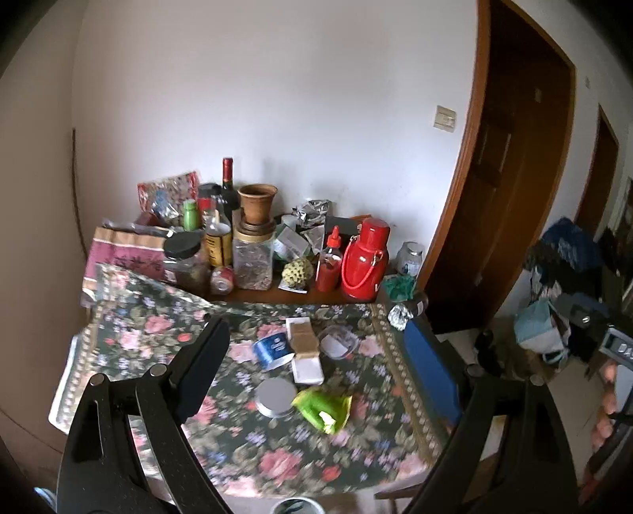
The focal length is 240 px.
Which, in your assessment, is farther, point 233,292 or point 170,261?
point 233,292

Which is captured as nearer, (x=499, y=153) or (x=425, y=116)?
(x=425, y=116)

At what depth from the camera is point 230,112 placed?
0.610m

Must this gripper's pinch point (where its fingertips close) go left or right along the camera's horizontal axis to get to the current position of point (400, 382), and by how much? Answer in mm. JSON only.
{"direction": "right", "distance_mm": 161}

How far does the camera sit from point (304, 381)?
37.9 centimetres

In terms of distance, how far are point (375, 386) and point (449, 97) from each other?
900 millimetres

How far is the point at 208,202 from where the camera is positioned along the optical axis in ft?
1.982

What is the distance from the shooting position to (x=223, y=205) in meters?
0.572

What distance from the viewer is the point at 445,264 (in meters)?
1.820

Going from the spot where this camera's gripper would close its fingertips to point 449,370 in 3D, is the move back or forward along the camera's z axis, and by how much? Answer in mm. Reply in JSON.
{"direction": "back", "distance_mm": 60}

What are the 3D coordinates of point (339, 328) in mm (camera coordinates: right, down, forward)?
(49, 158, 507)

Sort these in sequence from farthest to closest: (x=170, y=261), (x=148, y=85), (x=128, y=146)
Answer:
1. (x=128, y=146)
2. (x=148, y=85)
3. (x=170, y=261)

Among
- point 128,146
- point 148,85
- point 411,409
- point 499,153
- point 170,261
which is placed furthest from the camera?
point 499,153

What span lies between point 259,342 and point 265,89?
26.30 inches

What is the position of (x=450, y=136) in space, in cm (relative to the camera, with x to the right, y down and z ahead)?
(48.5, -43.0, 70.6)

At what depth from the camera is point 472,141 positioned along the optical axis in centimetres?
70.4

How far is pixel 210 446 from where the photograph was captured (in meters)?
0.260

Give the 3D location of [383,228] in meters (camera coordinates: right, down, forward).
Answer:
(0.143, -0.056, 0.501)

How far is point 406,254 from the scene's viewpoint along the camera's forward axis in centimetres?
91.9

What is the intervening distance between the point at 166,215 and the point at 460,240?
1.866 metres

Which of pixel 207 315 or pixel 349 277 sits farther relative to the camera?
pixel 349 277

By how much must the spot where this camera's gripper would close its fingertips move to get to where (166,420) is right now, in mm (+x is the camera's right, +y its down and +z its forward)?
(-41, 11, -85)

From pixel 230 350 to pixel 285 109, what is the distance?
2.160 feet

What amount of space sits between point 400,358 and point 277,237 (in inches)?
16.87

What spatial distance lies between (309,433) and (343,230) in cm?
43.4

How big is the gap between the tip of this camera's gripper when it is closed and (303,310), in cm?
41.4

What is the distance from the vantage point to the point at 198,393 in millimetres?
72
